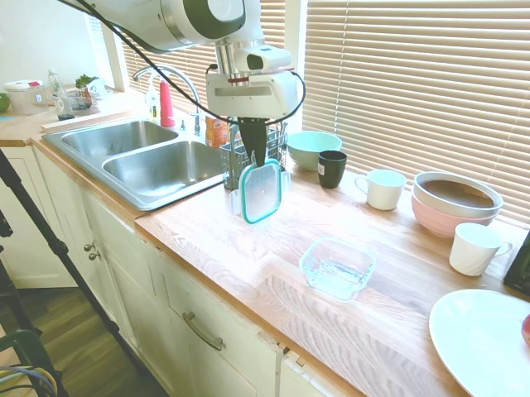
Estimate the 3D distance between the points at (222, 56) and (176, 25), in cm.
10.2
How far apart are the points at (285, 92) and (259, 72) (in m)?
0.05
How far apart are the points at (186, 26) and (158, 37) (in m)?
0.07
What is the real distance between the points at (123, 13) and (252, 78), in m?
0.20
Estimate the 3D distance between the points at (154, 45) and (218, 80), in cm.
12.8
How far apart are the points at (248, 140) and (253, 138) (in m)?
0.01
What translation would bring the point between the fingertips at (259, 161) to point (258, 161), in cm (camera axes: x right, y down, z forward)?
-0.1, 0.2, -1.6
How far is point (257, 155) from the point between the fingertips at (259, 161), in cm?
2.3
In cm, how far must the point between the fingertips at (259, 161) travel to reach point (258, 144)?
4.5
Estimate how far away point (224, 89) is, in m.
0.61
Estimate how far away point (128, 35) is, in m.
0.50
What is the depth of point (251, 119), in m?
0.60
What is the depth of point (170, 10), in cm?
43.9
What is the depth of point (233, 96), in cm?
59.4
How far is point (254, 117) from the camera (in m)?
0.59
